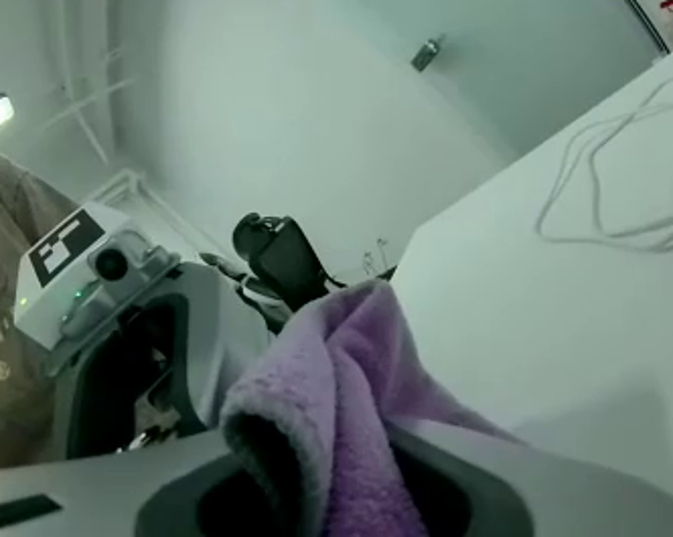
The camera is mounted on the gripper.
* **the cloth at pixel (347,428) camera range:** 7.4 centimeters
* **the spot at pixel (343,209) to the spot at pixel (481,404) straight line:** 222.2 centimeters
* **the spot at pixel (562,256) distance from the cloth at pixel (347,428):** 19.6 centimeters
